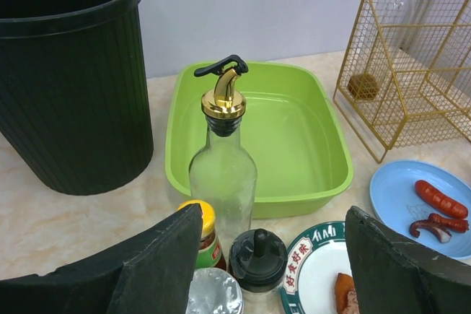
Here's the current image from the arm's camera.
Prompt: If the items were numbered upward starting from the bottom of the picture, which of the black-lidded jar located at (x=257, y=253) or the metal-lidded jar located at (x=215, y=304) gets the larger number?
Response: the black-lidded jar

Prompt: To drag the blue plate located at (x=399, y=208) away from the centre of the photo, which way should it be pulled, left or right?
Response: right

Prompt: For the blue plate located at (x=399, y=208) to come late in a sideways sweep across the picture, which side should the sweep start on, left or right?
Response: left

Prompt: If the photo is cropped starting at the upper edge, would the metal-lidded jar located at (x=215, y=304) be removed before the black-lidded jar located at (x=257, y=253)?
Response: no

